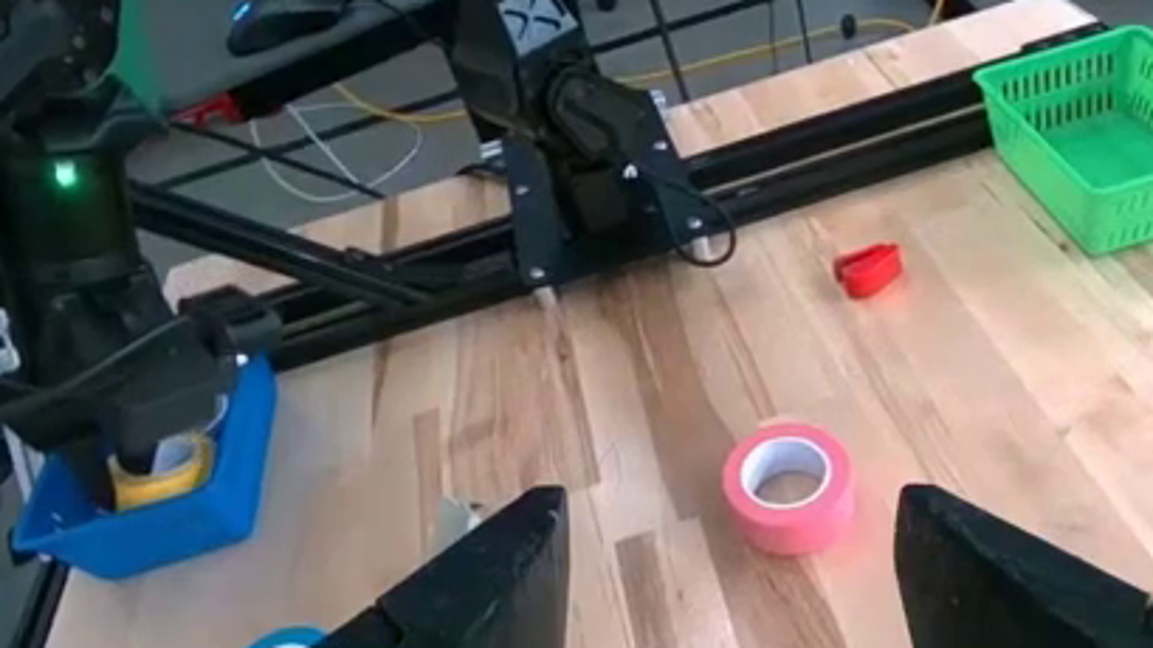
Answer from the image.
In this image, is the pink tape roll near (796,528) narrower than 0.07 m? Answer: yes
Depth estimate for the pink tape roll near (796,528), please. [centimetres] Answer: 42 cm
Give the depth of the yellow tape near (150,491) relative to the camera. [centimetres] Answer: 49 cm
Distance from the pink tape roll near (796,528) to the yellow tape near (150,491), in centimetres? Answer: 34 cm
